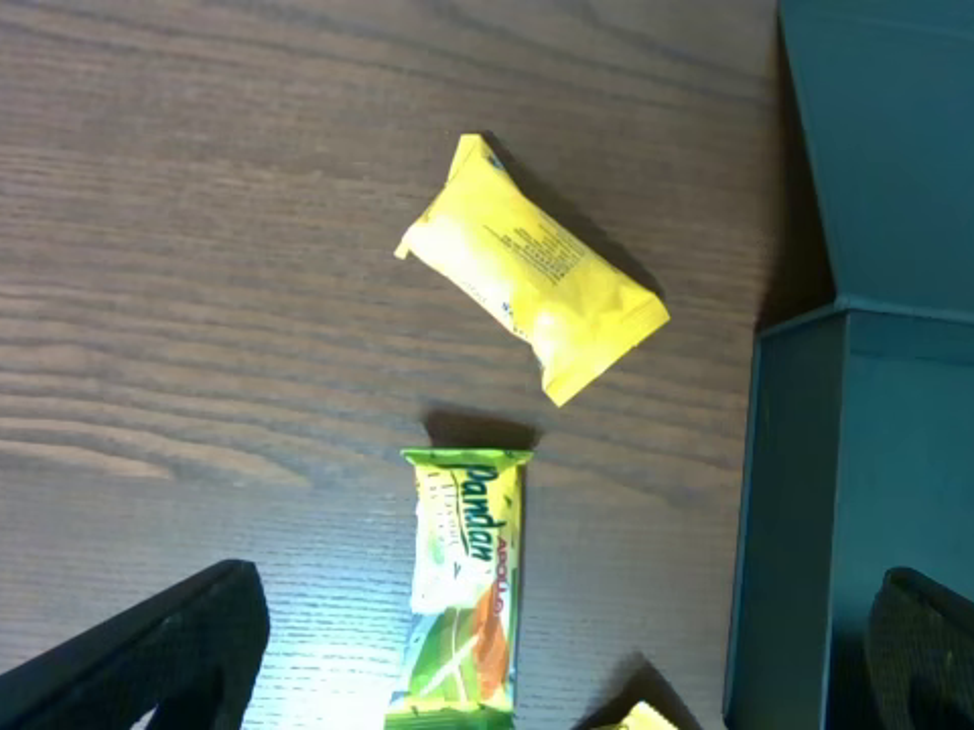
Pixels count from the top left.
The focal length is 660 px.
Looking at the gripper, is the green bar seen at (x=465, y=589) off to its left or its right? Left.
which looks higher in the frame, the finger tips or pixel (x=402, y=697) The finger tips.
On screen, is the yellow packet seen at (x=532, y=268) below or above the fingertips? Above.
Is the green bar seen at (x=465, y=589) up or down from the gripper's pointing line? Down.
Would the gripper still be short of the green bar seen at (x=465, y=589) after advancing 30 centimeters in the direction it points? Nope.
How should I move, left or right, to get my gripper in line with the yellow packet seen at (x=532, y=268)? Left.
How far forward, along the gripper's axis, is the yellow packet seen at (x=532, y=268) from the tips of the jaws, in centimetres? 19.2 centimeters.
